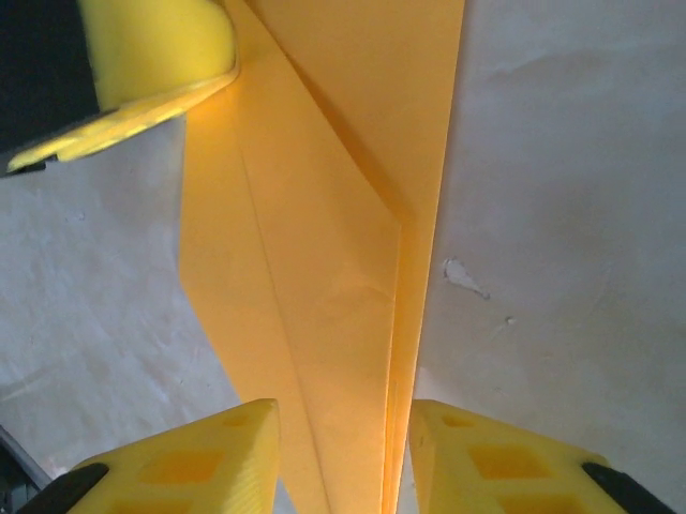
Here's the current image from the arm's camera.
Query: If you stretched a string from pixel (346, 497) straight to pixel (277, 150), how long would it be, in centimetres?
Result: Approximately 10.8 cm.
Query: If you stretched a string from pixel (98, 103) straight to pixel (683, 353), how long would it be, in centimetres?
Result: Approximately 12.8 cm.
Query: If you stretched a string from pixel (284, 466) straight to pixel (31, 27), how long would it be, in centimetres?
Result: Approximately 13.7 cm.
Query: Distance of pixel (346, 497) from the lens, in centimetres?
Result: Approximately 12.9 cm.
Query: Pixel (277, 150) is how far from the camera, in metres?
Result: Approximately 0.125 m.
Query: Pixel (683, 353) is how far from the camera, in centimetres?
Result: Approximately 7.9 cm.
